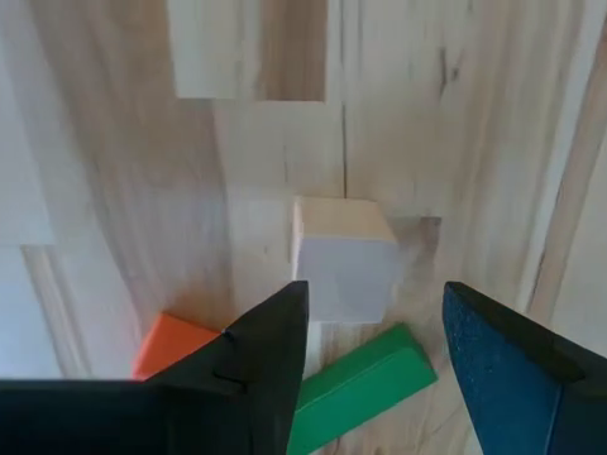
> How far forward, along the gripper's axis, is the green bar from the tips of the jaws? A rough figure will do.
4 cm
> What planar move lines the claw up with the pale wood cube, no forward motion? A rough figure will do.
left: 1 cm and up: 1 cm
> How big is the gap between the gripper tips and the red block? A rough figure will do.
8 cm
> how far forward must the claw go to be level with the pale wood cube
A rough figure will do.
1 cm
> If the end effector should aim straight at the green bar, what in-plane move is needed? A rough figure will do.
left: 0 cm and down: 6 cm
